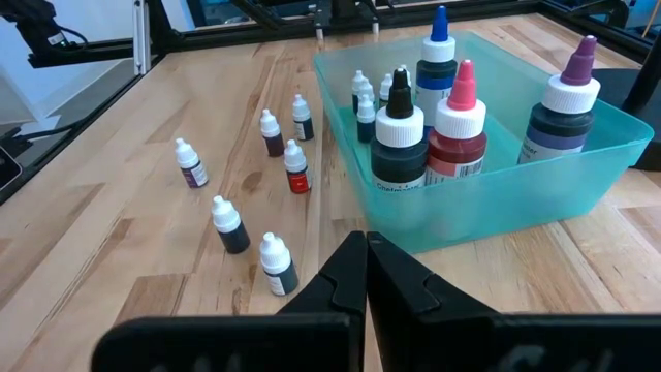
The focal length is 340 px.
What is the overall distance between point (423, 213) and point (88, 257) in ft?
0.838

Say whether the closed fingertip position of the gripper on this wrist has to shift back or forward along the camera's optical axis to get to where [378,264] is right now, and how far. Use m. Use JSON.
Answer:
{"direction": "back", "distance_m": 0.027}

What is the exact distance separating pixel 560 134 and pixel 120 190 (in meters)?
0.368

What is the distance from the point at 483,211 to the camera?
209mm

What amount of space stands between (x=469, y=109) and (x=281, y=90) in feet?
1.093

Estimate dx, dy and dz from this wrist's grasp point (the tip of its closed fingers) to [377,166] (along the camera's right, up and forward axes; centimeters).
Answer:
(1.6, 3.2, 10.1)

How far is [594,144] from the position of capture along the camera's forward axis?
22.6 cm

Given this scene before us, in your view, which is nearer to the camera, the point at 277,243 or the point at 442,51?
the point at 277,243

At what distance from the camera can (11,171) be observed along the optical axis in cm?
33.5

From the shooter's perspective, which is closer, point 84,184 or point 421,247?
point 421,247

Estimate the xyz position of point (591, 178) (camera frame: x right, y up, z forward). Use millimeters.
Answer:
(156, 6, 202)

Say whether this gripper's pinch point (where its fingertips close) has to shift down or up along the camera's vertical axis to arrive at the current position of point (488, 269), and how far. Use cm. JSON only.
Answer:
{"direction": "down", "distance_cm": 3.4}

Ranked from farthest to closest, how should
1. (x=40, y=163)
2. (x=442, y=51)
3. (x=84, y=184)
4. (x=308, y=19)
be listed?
1. (x=308, y=19)
2. (x=40, y=163)
3. (x=84, y=184)
4. (x=442, y=51)

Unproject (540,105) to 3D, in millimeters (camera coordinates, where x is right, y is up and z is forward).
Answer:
(134, 53, 217)

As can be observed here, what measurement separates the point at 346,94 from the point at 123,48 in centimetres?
47.2

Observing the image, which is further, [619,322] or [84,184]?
[84,184]

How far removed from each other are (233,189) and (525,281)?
24.0cm

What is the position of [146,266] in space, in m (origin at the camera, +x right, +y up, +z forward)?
(-0.140, -0.058, 0.248)

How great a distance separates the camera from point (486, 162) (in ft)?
0.984

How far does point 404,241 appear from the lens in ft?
0.716

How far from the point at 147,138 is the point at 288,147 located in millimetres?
229

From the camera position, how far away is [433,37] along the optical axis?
0.921 feet

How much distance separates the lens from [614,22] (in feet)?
1.661

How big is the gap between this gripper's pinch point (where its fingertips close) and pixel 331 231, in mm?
148

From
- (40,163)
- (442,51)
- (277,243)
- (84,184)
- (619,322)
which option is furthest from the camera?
(40,163)

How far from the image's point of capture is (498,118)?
0.349 meters

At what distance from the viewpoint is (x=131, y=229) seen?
280 mm
